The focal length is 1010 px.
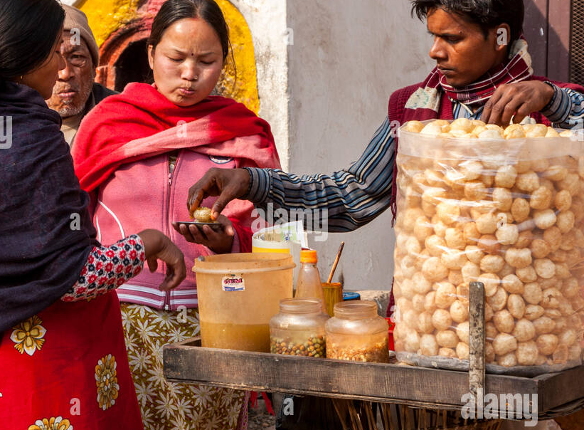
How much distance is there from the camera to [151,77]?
5100 millimetres

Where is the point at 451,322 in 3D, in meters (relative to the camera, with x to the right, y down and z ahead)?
(0.33, 0.22, 2.08)

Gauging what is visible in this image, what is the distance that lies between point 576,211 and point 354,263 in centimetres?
251

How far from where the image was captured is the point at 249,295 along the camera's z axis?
2.35m

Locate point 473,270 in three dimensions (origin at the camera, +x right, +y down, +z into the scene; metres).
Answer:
(0.37, 0.11, 2.04)

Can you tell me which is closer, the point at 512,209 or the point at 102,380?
the point at 512,209

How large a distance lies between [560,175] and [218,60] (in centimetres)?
141

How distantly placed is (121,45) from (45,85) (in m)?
1.90

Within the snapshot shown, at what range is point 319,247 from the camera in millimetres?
4303

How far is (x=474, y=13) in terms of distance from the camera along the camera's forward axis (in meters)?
2.61

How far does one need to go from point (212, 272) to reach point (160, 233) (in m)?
0.41

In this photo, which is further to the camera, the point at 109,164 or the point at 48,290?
the point at 109,164

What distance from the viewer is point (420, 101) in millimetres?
2787

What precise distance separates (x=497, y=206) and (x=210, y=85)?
137 centimetres

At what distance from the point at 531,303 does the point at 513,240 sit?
5.4 inches

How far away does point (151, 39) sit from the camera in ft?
10.5

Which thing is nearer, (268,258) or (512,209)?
(512,209)

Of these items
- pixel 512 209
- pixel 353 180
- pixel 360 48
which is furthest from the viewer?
pixel 360 48

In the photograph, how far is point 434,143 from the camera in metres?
2.11

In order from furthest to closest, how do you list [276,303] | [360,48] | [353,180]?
[360,48], [353,180], [276,303]

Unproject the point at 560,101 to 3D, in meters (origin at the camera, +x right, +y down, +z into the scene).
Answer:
(0.66, -0.28, 2.50)

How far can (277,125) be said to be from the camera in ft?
13.7

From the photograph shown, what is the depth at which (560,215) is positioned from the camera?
2.06 meters
